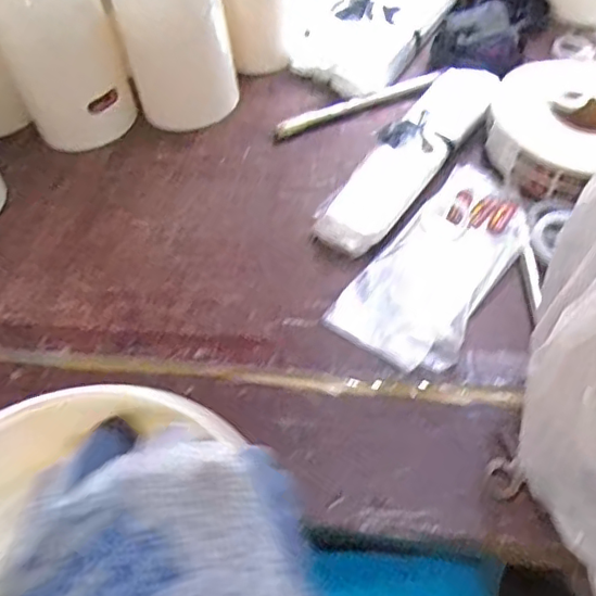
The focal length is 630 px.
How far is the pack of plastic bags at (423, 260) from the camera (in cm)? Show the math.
Endpoints: (505, 188), (377, 356)
Real size ≈ 22.3 cm
Size in pixels = √((505 − 377)² + (356 − 188)²) = 211 px
Distance from the camera = focal length × real size ÷ size in pixels = 630 × 22.3 ÷ 211 = 66.6 cm
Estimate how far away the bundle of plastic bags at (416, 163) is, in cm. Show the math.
Endpoints: (480, 70), (331, 249)
Real size ≈ 27.7 cm
Size in pixels = √((480 − 331)² + (249 − 70)²) = 233 px
Distance from the camera = focal length × real size ÷ size in pixels = 630 × 27.7 ÷ 233 = 74.9 cm
